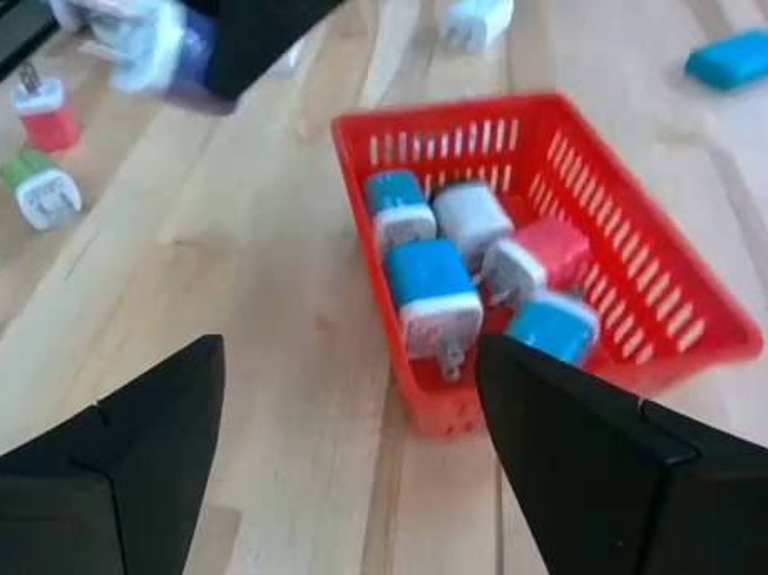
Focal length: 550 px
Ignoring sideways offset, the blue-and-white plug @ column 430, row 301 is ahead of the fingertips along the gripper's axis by 9.8 cm.
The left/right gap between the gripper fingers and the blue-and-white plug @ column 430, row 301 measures 3.5 cm to the right.
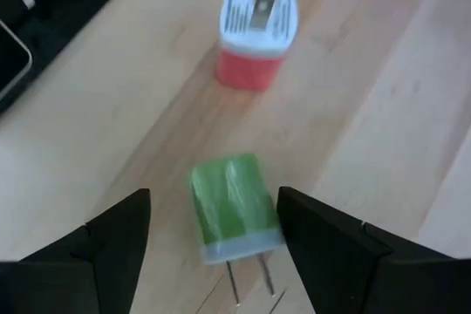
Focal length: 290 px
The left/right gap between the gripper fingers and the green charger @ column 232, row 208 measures 0.2 cm to the right.
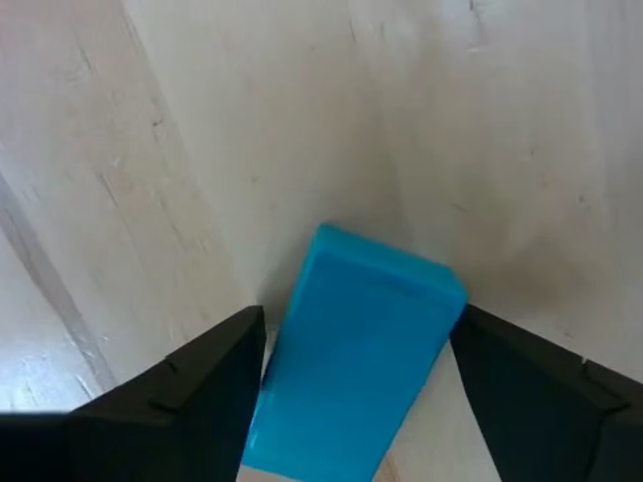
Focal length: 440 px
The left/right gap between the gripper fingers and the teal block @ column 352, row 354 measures 0.4 cm to the left.
